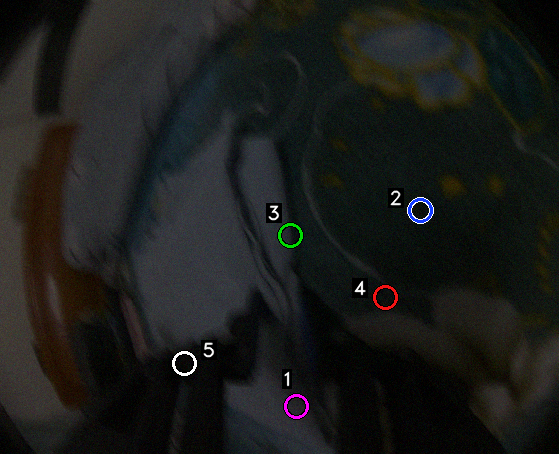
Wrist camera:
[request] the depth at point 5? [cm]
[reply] 6.5 cm.
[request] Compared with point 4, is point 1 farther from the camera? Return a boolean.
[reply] True
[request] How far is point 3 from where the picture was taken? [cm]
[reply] 12.0 cm.
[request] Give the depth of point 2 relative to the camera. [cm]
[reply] 7.5 cm.
